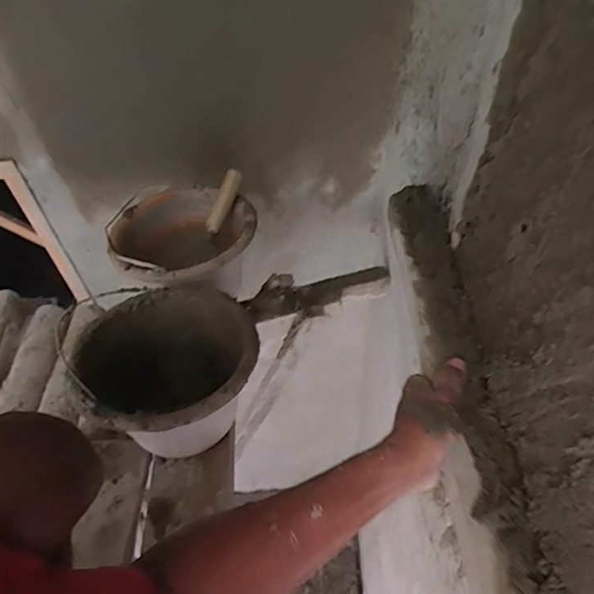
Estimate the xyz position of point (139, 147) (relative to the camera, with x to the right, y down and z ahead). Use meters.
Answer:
(-0.391, -0.371, 1.182)

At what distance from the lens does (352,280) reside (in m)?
1.050

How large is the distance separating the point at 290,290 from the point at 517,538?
721 mm

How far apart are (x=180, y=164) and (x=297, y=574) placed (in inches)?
43.11

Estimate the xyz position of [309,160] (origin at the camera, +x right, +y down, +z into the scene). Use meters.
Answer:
(0.028, -0.305, 1.069)

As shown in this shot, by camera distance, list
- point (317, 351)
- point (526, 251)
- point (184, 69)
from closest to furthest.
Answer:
point (526, 251), point (184, 69), point (317, 351)

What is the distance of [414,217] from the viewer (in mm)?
611

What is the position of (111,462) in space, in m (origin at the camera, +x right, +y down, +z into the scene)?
(-0.269, 0.241, 0.690)

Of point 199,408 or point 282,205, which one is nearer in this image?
point 199,408

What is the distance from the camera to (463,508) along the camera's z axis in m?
0.387

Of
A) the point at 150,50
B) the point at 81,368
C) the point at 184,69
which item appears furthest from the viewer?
the point at 184,69

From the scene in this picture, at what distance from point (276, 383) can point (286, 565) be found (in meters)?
0.699

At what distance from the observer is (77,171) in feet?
4.072

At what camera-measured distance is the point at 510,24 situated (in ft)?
1.270

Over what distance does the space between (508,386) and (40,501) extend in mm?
357

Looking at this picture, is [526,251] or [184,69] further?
[184,69]

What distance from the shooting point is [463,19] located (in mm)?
545

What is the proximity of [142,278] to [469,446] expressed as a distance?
1.810ft

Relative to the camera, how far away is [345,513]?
1.257ft

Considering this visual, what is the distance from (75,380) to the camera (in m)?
0.610

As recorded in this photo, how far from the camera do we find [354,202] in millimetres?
1127

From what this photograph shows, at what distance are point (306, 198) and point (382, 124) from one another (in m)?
0.237
